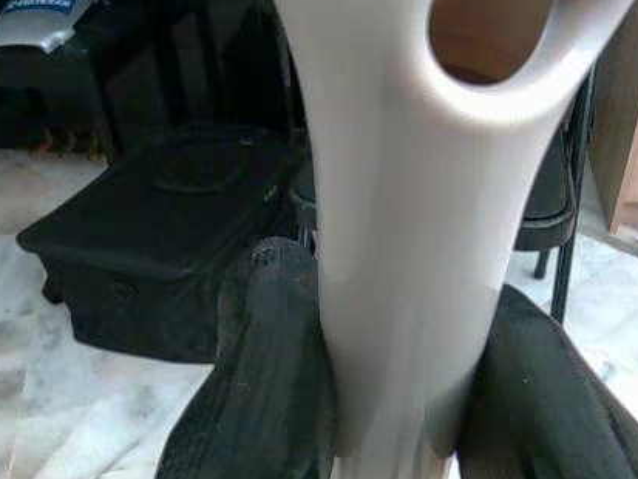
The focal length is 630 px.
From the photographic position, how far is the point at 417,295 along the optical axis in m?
0.07

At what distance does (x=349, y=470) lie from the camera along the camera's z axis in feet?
0.30

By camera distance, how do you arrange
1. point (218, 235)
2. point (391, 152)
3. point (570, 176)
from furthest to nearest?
point (218, 235) → point (570, 176) → point (391, 152)

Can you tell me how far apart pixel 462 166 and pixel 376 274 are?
14mm

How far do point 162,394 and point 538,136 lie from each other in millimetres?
1065

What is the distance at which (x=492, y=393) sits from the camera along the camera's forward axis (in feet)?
0.24

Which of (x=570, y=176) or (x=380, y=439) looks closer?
(x=380, y=439)

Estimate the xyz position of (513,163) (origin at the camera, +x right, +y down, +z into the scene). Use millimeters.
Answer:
(20, -8, 63)

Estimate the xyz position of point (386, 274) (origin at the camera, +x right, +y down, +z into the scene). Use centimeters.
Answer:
(0.7, 0.4, 6.4)

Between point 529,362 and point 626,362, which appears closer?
point 529,362

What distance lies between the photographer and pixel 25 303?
1.27m

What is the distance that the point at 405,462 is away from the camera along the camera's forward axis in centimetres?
8.7

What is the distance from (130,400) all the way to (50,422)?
129 mm

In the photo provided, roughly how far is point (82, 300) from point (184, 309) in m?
0.20

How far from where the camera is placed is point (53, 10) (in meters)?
1.20

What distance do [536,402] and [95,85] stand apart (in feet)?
4.09

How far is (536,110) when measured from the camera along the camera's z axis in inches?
2.44

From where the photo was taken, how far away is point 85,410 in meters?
1.04

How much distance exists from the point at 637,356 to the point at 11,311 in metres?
1.17

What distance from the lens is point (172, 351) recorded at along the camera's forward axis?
1087 millimetres

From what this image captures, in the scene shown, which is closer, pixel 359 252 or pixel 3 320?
pixel 359 252

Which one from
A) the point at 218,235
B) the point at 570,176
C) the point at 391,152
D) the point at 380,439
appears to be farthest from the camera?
the point at 218,235

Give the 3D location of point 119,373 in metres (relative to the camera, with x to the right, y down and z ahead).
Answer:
(-0.348, 0.233, 1.102)
